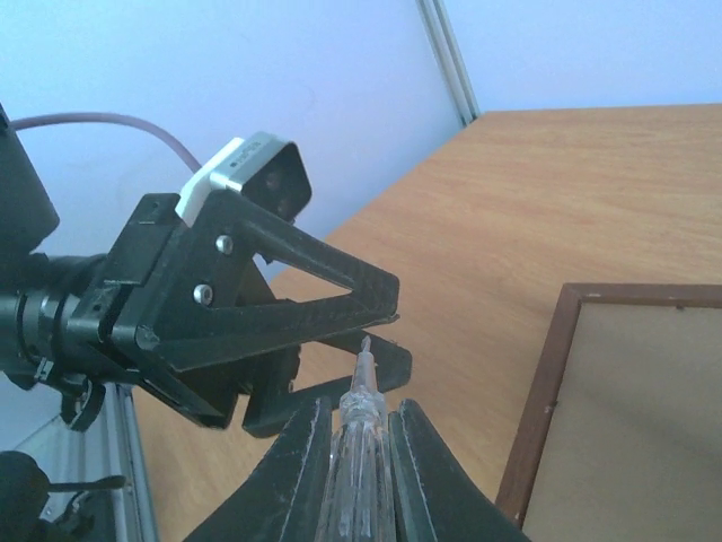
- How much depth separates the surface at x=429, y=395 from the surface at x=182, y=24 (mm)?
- Just about 194 mm.
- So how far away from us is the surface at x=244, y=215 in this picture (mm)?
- I'd say 163 mm.
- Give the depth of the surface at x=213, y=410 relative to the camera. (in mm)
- Approximately 179 mm.
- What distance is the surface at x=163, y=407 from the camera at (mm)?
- Roughly 514 mm.
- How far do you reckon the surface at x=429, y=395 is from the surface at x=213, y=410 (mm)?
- About 216 mm apart.
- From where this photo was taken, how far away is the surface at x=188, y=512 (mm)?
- Somewhere near 373 mm.
